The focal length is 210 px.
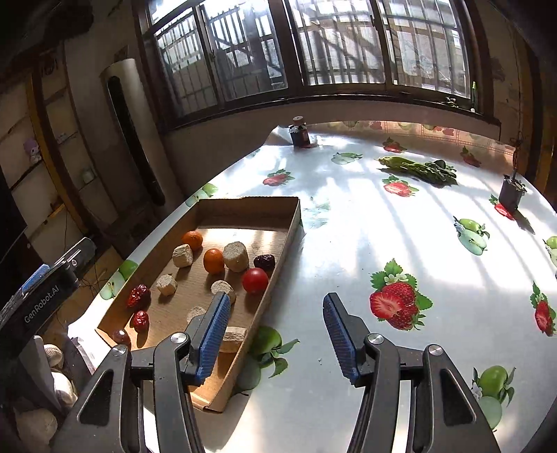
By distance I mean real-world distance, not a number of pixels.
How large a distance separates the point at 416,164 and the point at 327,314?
434 millimetres

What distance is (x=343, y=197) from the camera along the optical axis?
35.7 centimetres

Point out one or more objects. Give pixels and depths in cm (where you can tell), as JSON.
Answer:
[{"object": "beige chunk", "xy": [234, 339], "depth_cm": 17.5}, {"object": "tomato", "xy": [255, 279], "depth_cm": 22.8}, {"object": "desk", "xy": [348, 244], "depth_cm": 27.2}, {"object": "cardboard tray", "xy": [279, 240]}]

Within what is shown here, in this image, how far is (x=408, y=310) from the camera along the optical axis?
18.2 cm

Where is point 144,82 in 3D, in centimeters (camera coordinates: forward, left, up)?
(126.6, 118.4, 143.8)

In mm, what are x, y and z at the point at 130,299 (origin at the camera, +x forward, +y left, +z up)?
(236, 199, -81)

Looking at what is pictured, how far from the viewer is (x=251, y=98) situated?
4.334 ft

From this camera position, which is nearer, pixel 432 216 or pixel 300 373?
pixel 300 373

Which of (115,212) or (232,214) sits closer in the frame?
(232,214)

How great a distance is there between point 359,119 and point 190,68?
1445 millimetres

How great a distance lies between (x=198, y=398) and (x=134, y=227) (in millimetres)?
1581

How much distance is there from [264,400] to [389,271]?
193mm

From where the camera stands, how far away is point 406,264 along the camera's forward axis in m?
0.225

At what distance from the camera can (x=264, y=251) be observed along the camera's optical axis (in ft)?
0.961

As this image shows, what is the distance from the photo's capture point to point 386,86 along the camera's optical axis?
0.904 meters

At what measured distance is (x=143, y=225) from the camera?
1.503 metres

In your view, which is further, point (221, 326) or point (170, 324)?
point (170, 324)

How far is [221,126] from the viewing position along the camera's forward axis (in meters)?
1.402
